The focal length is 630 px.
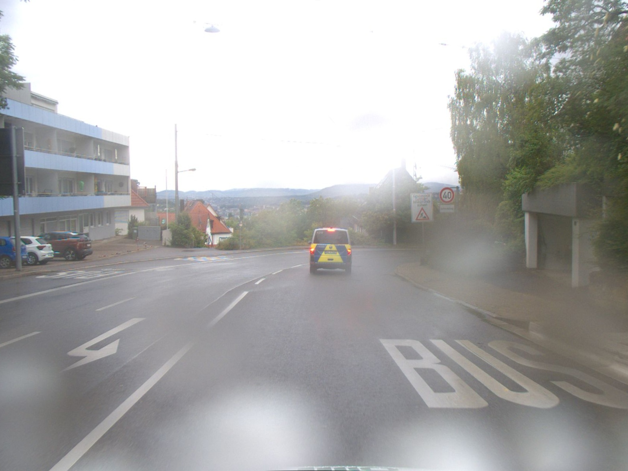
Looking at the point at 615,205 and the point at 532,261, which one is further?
the point at 532,261

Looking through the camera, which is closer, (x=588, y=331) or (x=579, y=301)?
(x=588, y=331)

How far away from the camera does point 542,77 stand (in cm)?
1144

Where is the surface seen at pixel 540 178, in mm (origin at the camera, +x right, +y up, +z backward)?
(7108, 1706, -19897)

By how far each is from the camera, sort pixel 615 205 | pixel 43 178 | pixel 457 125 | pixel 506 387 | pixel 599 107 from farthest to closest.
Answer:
1. pixel 457 125
2. pixel 43 178
3. pixel 615 205
4. pixel 599 107
5. pixel 506 387

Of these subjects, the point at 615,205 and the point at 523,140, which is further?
the point at 523,140

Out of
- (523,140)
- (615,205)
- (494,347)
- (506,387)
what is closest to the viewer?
(506,387)

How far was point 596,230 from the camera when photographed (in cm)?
1211

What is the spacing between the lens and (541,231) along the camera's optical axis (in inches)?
860

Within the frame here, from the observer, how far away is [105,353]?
826 cm

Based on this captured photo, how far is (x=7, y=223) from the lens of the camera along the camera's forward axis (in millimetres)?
39884

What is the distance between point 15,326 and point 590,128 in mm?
10774

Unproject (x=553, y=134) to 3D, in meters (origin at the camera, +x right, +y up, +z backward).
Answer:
(7.39, 2.98, -19.55)

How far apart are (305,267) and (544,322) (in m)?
19.9

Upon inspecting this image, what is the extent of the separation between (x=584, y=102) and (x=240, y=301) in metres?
8.32

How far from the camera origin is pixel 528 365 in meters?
7.64

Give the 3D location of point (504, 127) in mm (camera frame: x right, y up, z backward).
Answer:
(16505, 8913, -54838)

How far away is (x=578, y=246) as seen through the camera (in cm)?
1711

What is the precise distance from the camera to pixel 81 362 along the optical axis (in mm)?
7645

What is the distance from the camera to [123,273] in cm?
2520

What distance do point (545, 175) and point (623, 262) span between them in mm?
7982

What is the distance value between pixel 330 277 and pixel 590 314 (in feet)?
45.1

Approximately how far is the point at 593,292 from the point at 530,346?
4564 millimetres
